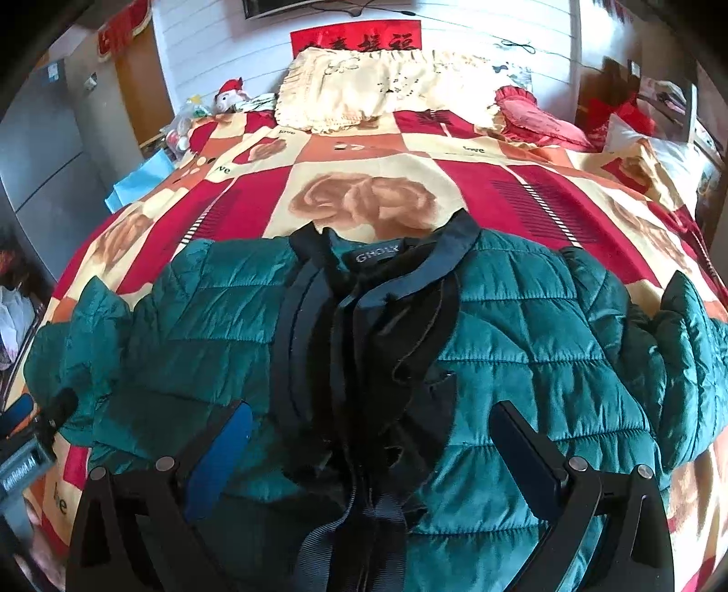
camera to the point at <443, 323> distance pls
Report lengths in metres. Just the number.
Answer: 0.166
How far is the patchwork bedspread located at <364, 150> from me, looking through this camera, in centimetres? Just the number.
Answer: 48.4
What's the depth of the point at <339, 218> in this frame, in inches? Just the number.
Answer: 12.4
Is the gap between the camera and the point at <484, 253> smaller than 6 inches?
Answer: no
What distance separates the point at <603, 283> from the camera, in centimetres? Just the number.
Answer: 17.1
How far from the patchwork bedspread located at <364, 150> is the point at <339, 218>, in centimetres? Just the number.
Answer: 27.8
